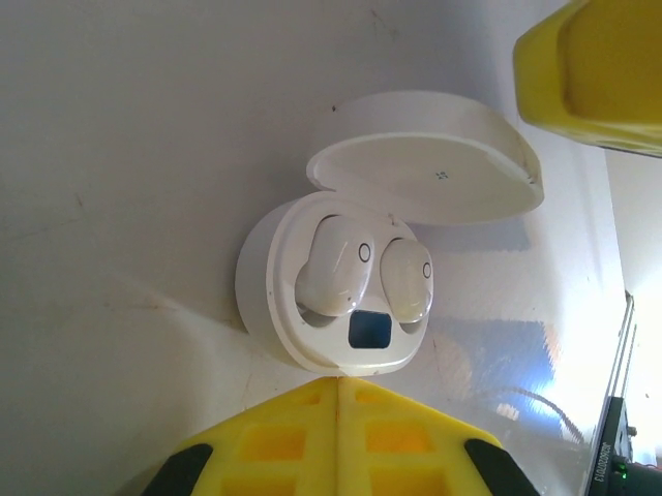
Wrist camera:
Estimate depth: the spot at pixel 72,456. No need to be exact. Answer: 0.06 metres
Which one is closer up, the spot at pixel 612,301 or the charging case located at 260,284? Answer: The charging case located at 260,284
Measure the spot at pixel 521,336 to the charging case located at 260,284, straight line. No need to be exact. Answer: 0.19 metres
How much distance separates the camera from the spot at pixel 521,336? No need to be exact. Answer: 0.22 metres
